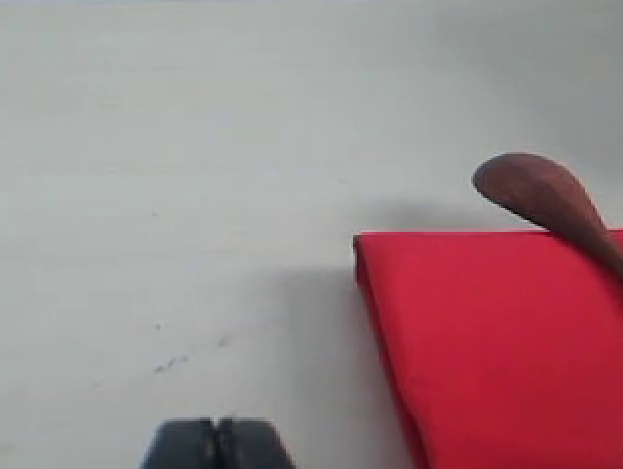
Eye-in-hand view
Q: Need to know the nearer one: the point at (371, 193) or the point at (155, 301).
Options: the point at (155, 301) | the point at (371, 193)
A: the point at (155, 301)
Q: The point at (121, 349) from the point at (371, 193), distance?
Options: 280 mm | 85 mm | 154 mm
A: 154 mm
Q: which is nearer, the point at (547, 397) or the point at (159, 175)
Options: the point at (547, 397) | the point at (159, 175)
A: the point at (547, 397)
